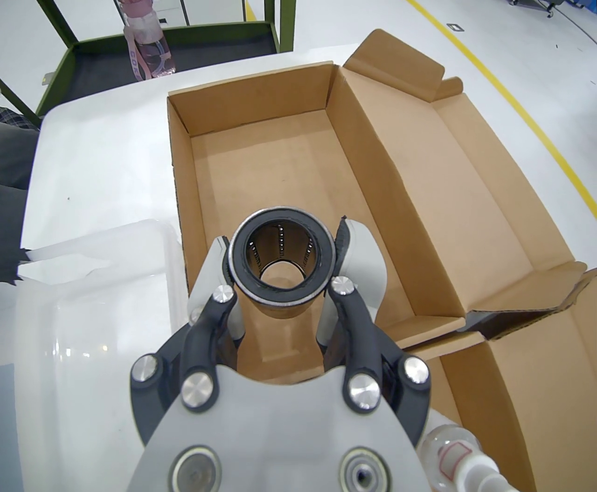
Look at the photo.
[request] how far past the bearing located at (280, 292) is pixel (289, 328), depth-wise
[reply] Roughly 5.0 inches
[request] Let me know the depth of pixel (520, 220).
[reply] Roughly 11.2 inches
[request] the box located at (280, 154) further from lens than pixel (103, 359)
(Y/N)
[reply] Y
[request] Distance of pixel (487, 303) from the lens?
[reply] Roughly 7.0 inches
[request] Looking at this photo, what's the depth of pixel (71, 156)?
[reply] Roughly 12.2 inches
[request] Quick check: how far is the box located at (280, 154) from the bearing located at (280, 292)?
[reply] Roughly 9.5 inches
[request] Seen from the camera, which is farther off, pixel (176, 317) or pixel (336, 420)?
[reply] Pixel (176, 317)
